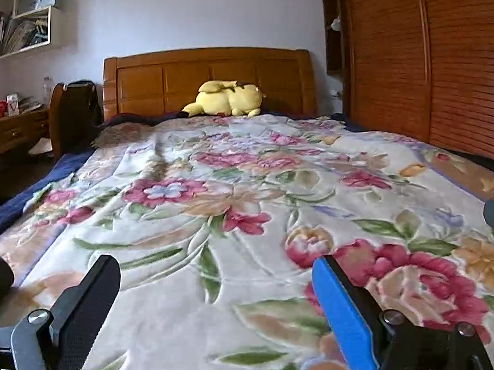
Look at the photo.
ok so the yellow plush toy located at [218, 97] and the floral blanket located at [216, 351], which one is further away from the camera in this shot the yellow plush toy
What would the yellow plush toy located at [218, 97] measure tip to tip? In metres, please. 0.38 metres
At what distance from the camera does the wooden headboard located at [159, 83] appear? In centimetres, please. 175 centimetres
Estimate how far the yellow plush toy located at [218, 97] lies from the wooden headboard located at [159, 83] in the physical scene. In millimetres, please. 450 millimetres
